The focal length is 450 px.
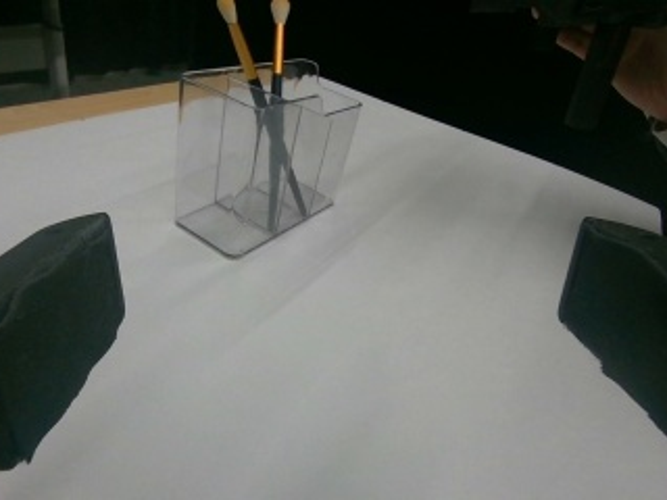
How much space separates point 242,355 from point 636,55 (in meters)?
0.35

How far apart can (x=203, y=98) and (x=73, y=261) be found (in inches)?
8.09

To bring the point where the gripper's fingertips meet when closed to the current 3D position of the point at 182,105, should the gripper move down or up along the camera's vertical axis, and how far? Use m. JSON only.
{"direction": "up", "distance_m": 0.081}

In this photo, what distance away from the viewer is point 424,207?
16.66 inches

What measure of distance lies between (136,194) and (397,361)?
0.22 m

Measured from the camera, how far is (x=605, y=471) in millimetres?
224

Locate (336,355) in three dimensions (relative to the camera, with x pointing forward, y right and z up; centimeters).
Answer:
(24.6, 0.1, -5.7)

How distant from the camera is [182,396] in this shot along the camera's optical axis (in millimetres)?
203

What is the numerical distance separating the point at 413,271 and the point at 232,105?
0.562 ft

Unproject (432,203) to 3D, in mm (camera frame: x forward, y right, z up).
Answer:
(433, 93, 44)

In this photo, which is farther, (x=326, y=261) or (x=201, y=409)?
(x=326, y=261)

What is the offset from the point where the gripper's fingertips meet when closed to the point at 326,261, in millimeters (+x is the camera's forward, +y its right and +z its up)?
(208, -5, -13)

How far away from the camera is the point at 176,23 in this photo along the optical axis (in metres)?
2.60

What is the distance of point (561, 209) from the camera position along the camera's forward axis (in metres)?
0.49

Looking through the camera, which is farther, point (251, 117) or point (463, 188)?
point (463, 188)

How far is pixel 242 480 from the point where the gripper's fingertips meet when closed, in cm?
12.6

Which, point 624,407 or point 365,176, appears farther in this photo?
point 365,176

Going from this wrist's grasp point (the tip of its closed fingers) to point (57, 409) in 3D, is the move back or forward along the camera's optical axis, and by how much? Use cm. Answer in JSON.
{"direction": "back", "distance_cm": 4.3}

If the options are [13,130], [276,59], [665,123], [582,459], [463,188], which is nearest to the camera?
[582,459]

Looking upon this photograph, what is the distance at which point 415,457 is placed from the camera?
20.6cm

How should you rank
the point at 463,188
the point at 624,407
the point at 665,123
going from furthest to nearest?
the point at 463,188, the point at 665,123, the point at 624,407

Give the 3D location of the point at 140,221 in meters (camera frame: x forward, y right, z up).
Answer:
(0.304, -0.133, 0.019)

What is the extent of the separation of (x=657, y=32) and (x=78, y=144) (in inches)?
17.79

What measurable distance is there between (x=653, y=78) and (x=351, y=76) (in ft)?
2.59

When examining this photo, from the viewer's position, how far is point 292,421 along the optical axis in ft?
0.68

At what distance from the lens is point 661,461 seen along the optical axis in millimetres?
238

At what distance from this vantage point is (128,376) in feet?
0.67
